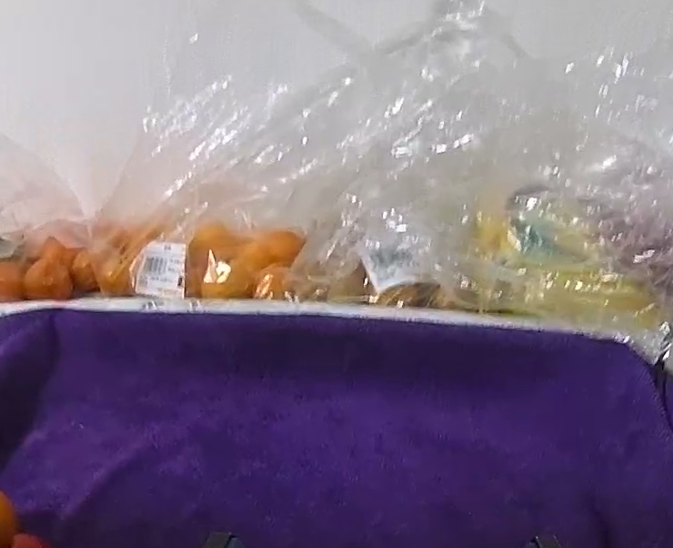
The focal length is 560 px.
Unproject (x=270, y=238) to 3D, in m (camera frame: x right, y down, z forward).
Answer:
(-0.043, -0.024, 0.371)

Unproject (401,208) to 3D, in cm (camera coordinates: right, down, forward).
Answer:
(3.6, -3.8, 32.0)

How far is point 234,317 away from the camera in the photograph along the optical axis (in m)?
0.282

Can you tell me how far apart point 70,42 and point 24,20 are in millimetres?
62

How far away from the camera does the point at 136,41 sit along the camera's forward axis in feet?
1.350

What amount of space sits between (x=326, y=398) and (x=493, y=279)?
10.2cm

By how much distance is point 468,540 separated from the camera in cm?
17.9

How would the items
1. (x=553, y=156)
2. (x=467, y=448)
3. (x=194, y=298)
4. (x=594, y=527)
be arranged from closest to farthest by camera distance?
1. (x=594, y=527)
2. (x=467, y=448)
3. (x=553, y=156)
4. (x=194, y=298)

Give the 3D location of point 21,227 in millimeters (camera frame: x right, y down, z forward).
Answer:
(-260, -52, 415)

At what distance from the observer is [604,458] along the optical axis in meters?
0.195

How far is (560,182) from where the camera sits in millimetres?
302

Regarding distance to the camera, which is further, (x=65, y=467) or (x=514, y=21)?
(x=514, y=21)

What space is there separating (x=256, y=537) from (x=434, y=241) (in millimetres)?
177

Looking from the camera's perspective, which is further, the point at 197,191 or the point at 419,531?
the point at 197,191

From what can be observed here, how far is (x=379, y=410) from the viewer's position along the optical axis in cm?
25.0

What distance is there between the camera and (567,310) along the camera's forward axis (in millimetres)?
254

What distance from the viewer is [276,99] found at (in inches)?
14.31

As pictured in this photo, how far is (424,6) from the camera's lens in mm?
366

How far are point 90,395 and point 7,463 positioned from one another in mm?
60

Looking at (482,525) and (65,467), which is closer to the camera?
(482,525)

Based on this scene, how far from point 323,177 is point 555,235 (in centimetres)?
15.2

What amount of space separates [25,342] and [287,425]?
0.165m

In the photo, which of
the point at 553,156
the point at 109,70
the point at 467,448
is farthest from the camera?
the point at 109,70
